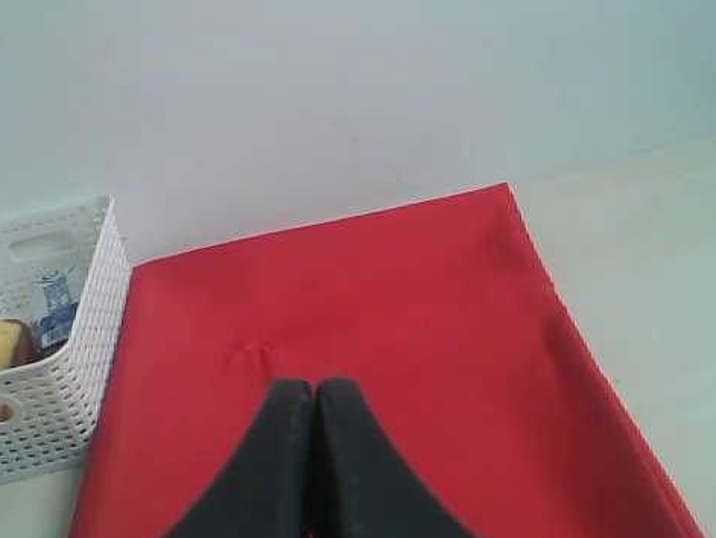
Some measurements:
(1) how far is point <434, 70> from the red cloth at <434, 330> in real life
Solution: 212 mm.
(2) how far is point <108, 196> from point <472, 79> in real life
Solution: 304 mm.
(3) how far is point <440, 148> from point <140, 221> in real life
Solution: 256 mm.
